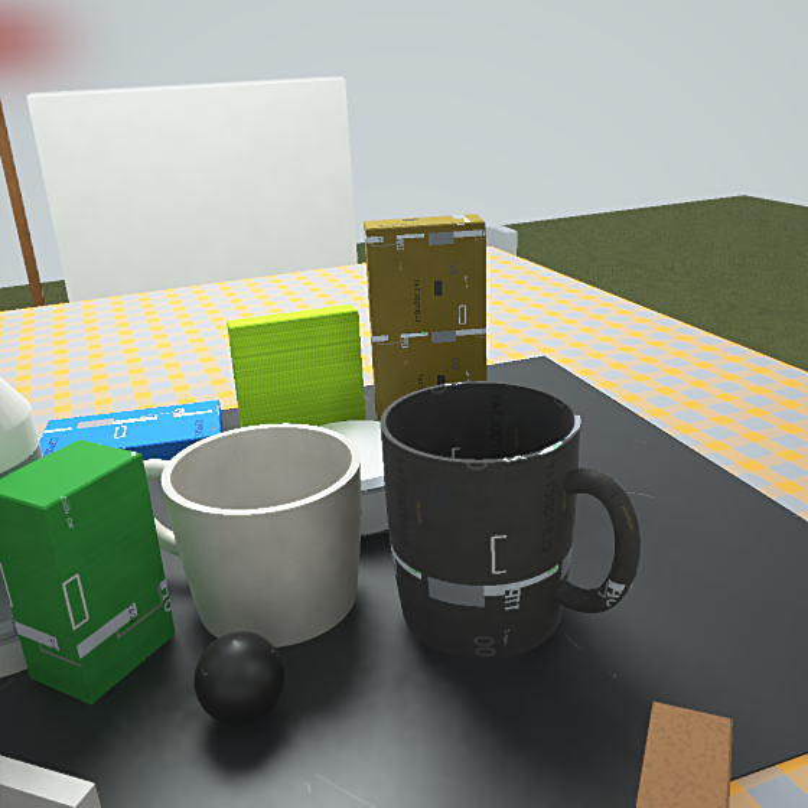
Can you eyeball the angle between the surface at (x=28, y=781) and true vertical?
~90 deg
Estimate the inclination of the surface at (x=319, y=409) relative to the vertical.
~0 deg
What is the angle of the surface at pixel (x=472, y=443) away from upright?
~1 deg
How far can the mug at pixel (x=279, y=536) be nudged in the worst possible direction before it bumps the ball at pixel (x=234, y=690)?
~0.02 m
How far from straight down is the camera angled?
~67 deg
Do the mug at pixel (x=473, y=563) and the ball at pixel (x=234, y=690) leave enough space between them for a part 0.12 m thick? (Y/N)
N
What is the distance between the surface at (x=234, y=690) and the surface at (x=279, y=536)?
~0.06 m
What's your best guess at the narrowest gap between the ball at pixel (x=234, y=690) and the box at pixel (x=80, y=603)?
~0.04 m
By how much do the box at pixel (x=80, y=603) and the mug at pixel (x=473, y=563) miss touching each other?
~0.10 m
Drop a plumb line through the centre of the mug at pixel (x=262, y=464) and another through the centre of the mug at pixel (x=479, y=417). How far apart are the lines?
~0.10 m
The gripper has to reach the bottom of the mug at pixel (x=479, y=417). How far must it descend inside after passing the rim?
~0.09 m
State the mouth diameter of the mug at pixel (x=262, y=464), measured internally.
~0.08 m
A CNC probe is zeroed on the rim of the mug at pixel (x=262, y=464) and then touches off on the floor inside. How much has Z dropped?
~0.07 m
